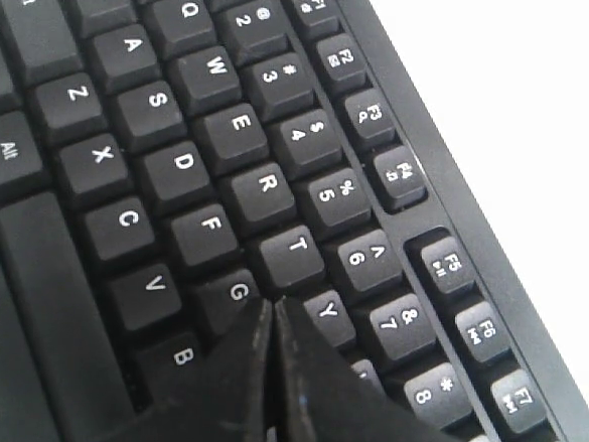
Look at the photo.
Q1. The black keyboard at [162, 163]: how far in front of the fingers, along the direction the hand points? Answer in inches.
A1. 1.1

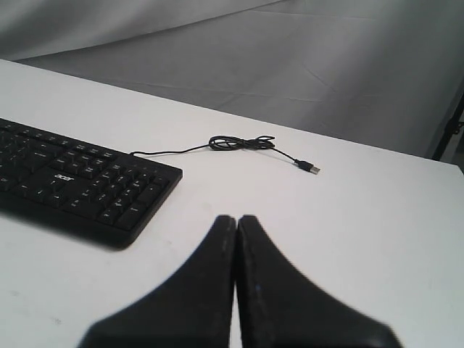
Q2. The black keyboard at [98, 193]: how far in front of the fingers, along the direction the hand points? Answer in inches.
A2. 9.4

